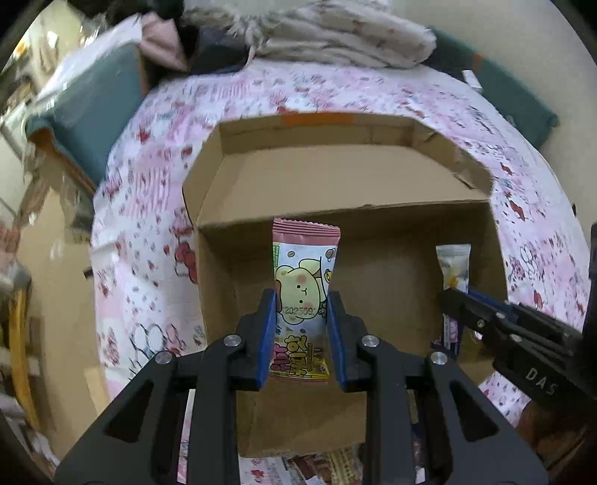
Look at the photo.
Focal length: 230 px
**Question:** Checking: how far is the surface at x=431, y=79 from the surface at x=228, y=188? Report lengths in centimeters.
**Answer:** Roughly 98.4 centimeters.

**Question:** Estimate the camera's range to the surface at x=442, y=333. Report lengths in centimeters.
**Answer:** 22.5 centimeters from the camera.

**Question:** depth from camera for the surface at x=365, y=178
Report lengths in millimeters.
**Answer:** Roughly 200 millimeters.

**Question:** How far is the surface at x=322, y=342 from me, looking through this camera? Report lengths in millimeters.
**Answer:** 117 millimeters, roughly.

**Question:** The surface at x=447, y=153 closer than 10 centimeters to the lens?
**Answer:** No

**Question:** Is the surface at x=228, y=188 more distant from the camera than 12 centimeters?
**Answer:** Yes

